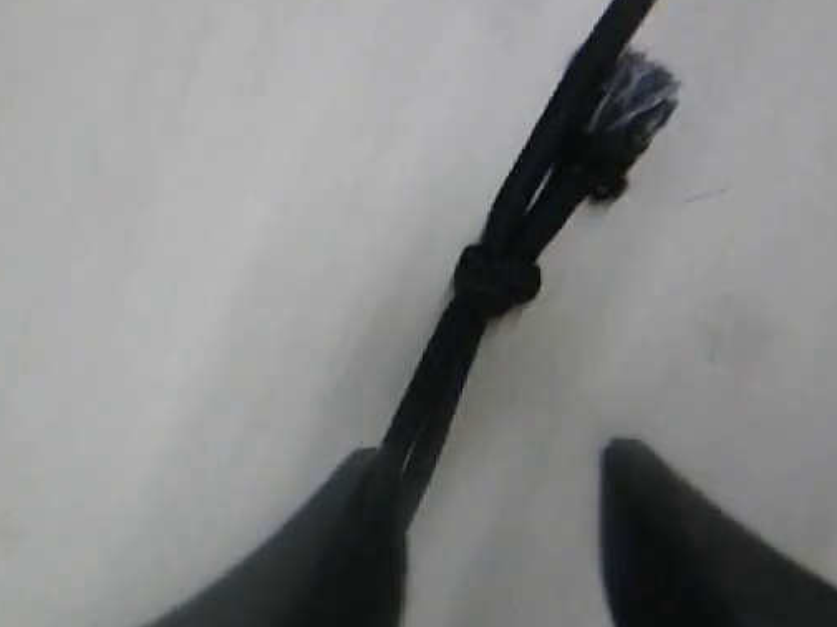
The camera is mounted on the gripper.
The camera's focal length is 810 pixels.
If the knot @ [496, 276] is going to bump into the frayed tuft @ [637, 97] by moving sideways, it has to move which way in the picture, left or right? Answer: Right.
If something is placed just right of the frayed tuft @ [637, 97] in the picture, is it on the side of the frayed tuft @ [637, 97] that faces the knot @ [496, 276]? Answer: No.
